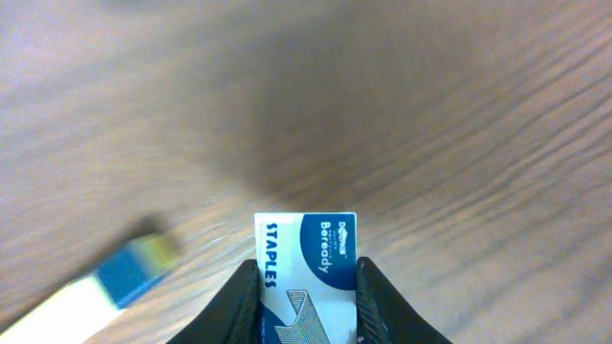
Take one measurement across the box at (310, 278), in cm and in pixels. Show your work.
Actual span ≈ 2.6 cm
Edge pixels: (259, 278), (355, 278)
Span in the image = 355 - 259 = 96 px
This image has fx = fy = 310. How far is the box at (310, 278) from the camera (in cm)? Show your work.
Depth = focal length × actual span / span in the image = 310 × 2.6 / 96 = 8.4 cm
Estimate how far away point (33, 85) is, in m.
0.159
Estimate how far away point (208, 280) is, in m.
0.150
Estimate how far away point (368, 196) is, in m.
0.146
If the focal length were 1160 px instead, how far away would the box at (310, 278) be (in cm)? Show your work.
Depth = focal length × actual span / span in the image = 1160 × 2.6 / 96 = 31.4 cm
